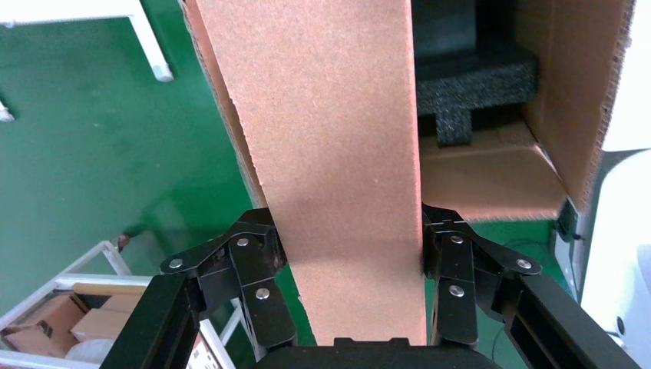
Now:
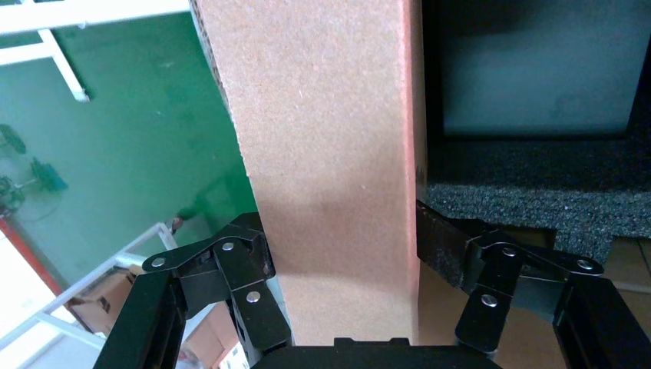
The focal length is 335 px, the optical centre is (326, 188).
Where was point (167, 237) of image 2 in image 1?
[113, 255]
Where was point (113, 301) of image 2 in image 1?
[56, 324]
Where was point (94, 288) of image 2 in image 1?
[31, 315]
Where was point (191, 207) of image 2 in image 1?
[137, 224]
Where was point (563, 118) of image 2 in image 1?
[433, 42]
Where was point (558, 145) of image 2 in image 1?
[432, 62]
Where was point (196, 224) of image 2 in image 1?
[145, 240]
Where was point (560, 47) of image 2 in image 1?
out of view
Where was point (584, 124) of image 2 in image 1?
[447, 45]
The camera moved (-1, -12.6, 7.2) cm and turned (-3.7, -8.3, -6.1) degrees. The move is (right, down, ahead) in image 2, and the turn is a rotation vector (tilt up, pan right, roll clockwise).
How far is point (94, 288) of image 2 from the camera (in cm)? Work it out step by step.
Match in image 1: (31, 315)
Lens distortion: small
Without the rotation = (31, 315) rotated by (3.7, 8.3, 6.1) degrees = (103, 253)
Parallax in y = 253 - 288 = -35 px
Pixels from centre = 253 - 188 = 65 px
Depth = (focal length × move down - pixels from centre × move ahead) / parallax = (335 × (-12.6) - 65 × 7.2) / (-35) = (-4221 - 468) / (-35) = -4689 / (-35) = 134.0 cm
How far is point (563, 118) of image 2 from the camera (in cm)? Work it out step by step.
Match in image 1: (433, 42)
Lens distortion: small
Without the rotation = (433, 42) rotated by (3.7, 8.3, 6.1) degrees = (512, 21)
Parallax in y = 21 - 118 = -97 px
Pixels from centre = 21 - 188 = -167 px
Depth = (focal length × move down - pixels from centre × move ahead) / parallax = (335 × (-12.6) - (-167) × 7.2) / (-97) = (-4221 - (-1202.4)) / (-97) = -3018.6 / (-97) = 31.1 cm
